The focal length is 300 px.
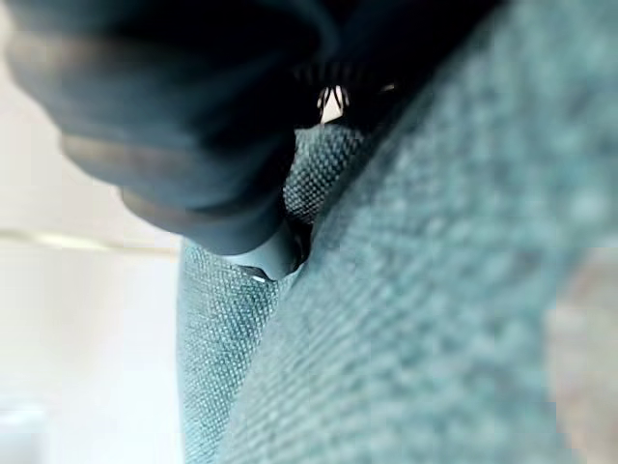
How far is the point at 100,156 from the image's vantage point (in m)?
0.058

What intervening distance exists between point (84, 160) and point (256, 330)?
0.257 feet

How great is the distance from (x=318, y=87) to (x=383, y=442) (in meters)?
0.077

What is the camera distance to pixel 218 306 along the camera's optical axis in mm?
124

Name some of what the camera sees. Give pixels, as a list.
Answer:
- cloth (415, 290)

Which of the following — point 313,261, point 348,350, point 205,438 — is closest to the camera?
point 348,350

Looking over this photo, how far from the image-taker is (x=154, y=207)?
70 millimetres

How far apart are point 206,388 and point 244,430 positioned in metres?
0.043

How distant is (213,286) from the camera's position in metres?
0.126

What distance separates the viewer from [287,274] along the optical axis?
0.337 ft

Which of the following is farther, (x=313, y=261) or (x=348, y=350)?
(x=313, y=261)

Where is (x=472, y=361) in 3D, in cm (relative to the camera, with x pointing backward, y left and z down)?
(-4.3, -2.5, 1.6)

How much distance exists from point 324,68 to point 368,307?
0.180 ft

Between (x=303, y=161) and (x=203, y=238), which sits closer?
(x=203, y=238)

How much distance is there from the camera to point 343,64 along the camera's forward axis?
0.071 meters

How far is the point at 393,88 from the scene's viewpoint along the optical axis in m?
0.078

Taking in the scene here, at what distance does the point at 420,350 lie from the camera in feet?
0.164

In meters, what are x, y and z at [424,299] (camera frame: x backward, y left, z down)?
(-0.052, -0.022, 0.009)
